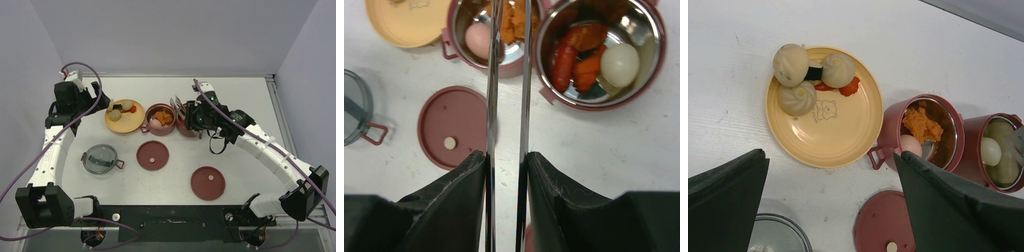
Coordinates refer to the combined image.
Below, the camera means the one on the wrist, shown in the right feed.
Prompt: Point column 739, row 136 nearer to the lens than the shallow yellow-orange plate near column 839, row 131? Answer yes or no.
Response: Yes.

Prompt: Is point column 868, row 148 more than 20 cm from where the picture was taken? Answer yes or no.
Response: Yes.

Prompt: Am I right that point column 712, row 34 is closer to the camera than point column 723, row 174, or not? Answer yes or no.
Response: No.

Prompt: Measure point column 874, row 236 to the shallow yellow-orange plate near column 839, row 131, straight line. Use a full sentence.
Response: The segment joining point column 874, row 236 and the shallow yellow-orange plate near column 839, row 131 has a length of 19.3 cm.

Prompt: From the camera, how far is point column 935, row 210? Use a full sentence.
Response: The z-distance from the camera to point column 935, row 210 is 9.5 cm.

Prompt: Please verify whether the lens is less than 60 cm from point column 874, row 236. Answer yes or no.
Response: Yes.

